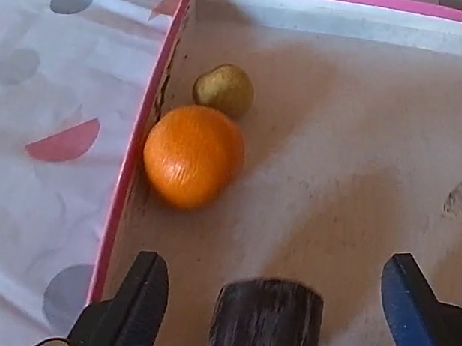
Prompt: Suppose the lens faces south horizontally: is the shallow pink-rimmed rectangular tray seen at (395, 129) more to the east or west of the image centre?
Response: west

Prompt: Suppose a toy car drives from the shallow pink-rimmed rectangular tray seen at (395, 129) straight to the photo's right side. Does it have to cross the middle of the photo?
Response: no

